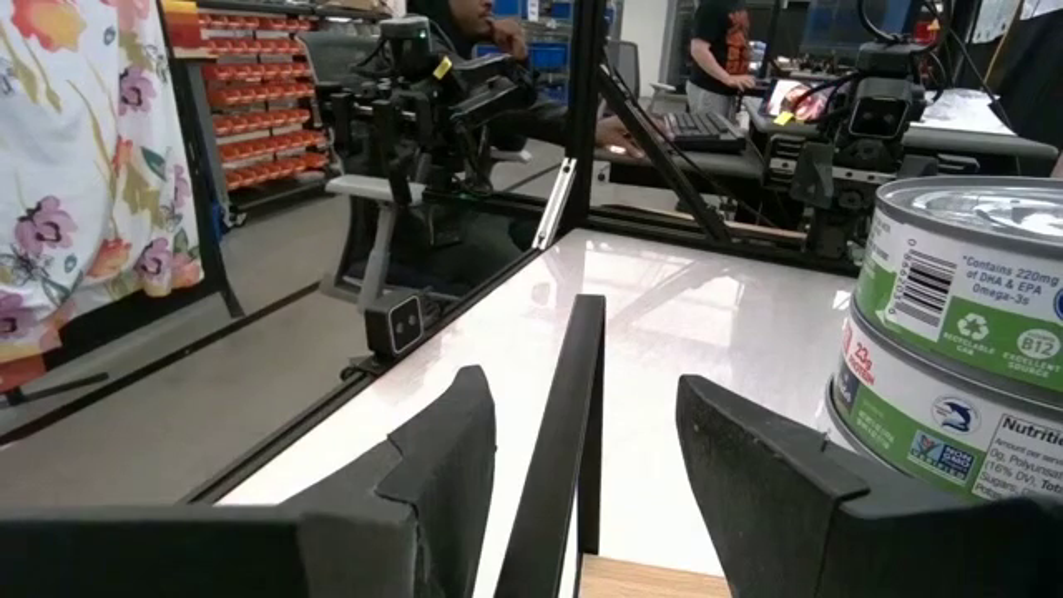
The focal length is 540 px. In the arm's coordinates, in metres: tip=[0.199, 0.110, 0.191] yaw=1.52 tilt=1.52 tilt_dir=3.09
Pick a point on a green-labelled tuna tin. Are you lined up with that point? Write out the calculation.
Green-labelled tuna tin: at (960, 276)
Spot straight below the gripper: (583, 472)
Gap right in the image: about 0.081 m
Gap up in the image: about 0.017 m
Image right, in the arm's axes = (cos(yaw), sin(yaw)) = (cos(1.52), sin(1.52)) = (0.051, 0.999)
Image up, in the arm's axes = (-sin(yaw), cos(yaw)) = (-0.999, 0.051)
Move = gap right * image right + gap up * image up = 0.081 * (0.051, 0.999) + 0.017 * (-0.999, 0.051) = (-0.013, 0.082) m
Target = tip + move = (0.199, 0.110) + (-0.013, 0.082) = (0.186, 0.192) m
Distance to move = sqrt((-0.013)^2 + 0.082^2) = 0.083 m
Lined up (within 0.02 m)? 0.083 >= 0.02, so no
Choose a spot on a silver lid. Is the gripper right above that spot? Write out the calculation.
Silver lid: at (1005, 208)
Spot straight below the gripper: (583, 472)
Gap right in the image: about 0.113 m
Gap up in the image: about 0.048 m
Image right, in the arm's axes = (cos(yaw), sin(yaw)) = (cos(1.52), sin(1.52)) = (0.051, 0.999)
Image up, in the arm's axes = (-sin(yaw), cos(yaw)) = (-0.999, 0.051)
Move = gap right * image right + gap up * image up = 0.113 * (0.051, 0.999) + 0.048 * (-0.999, 0.051) = (-0.042, 0.115) m
Target = tip + move = (0.199, 0.110) + (-0.042, 0.115) = (0.157, 0.225) m
Distance to move = sqrt((-0.042)^2 + 0.115^2) = 0.122 m
Lined up (within 0.02 m)? 0.122 >= 0.02, so no
